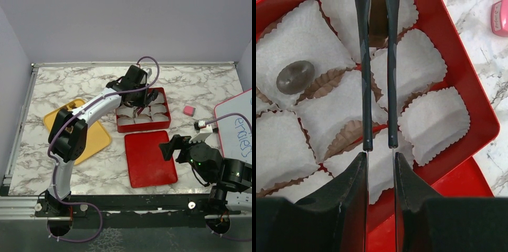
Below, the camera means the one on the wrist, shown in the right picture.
> Estimate the dark round at pixel (295, 77)'s real width, not how big it looks in the image. Reply in plain English.
For the dark round at pixel (295, 77), the width is 2.5 cm.
> Using depth, how far is the dark round at pixel (295, 77) from the thin blades at pixel (364, 79)? Reply in plain English.
A straight line from the dark round at pixel (295, 77) to the thin blades at pixel (364, 79) would be 9.2 cm long.
> closer one? the red box at pixel (477, 113) / the dark round at pixel (295, 77)
Reply in plain English.
In this photo, of the red box at pixel (477, 113) and the dark round at pixel (295, 77), the one closer to the camera is the dark round.
> how long is the dark round at pixel (295, 77)
Reply in plain English.
End to end, the dark round at pixel (295, 77) spans about 3.7 cm.
